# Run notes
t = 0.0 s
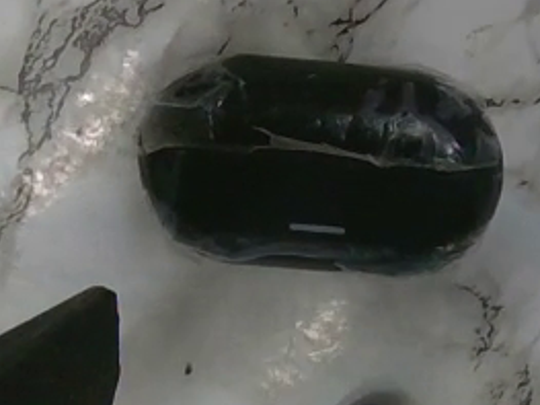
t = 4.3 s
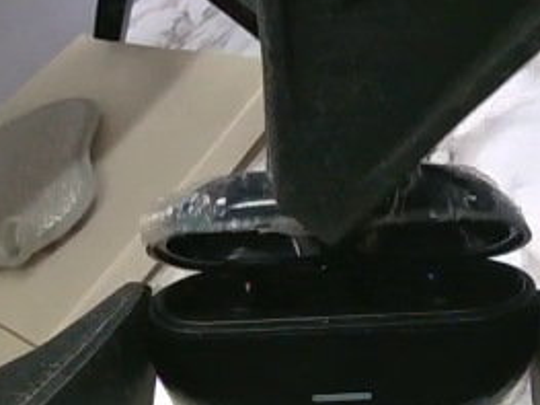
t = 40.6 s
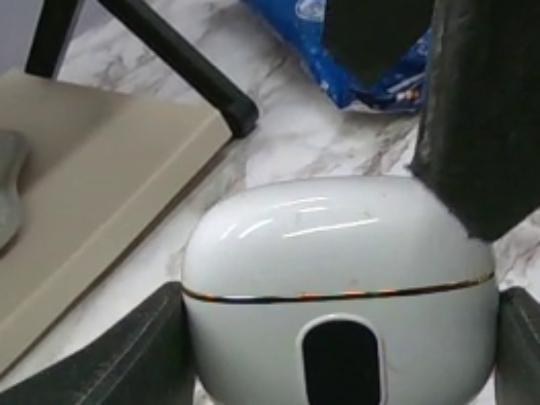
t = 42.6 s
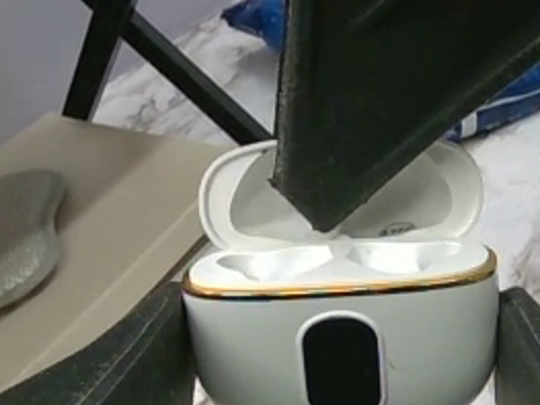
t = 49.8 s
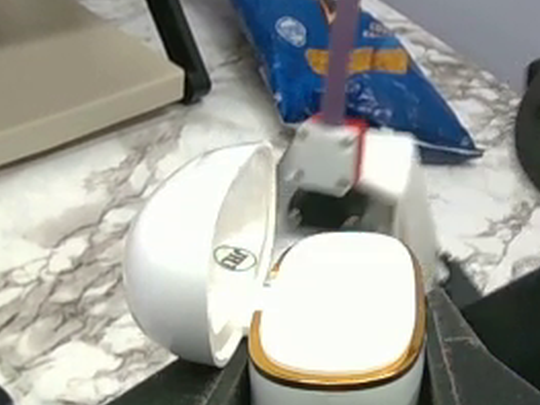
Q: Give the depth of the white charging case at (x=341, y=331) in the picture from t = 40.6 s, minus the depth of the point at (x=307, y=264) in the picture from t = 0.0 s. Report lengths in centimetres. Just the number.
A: -2.2
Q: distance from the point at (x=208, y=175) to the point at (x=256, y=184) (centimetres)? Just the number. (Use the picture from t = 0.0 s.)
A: 0.8
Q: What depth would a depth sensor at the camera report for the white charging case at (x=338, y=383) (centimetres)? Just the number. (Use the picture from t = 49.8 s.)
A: 9.2
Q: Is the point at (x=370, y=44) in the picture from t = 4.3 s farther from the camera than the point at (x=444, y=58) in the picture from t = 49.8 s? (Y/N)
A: N
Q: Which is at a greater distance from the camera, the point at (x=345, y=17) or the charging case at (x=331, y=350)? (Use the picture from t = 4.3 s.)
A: charging case at (x=331, y=350)
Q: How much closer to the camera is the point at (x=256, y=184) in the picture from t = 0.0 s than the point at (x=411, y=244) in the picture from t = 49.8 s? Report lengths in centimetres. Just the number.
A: 11.7
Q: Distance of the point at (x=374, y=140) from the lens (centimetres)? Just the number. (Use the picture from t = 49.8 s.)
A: 26.4
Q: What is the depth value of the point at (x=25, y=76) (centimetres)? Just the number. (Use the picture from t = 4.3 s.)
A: 71.2
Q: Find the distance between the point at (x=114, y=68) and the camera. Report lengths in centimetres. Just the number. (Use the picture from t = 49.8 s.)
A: 58.4
